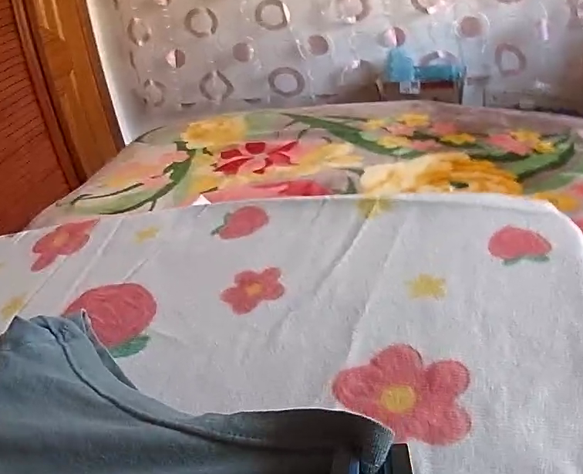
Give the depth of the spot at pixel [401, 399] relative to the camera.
around 16.3 centimeters
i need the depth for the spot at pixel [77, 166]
around 134.9 centimeters
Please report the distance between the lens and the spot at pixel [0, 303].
around 30.3 centimeters
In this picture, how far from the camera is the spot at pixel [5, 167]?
around 109.0 centimeters
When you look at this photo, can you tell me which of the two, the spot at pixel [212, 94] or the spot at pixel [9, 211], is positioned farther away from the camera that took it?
the spot at pixel [212, 94]
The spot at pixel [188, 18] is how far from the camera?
around 196.2 centimeters
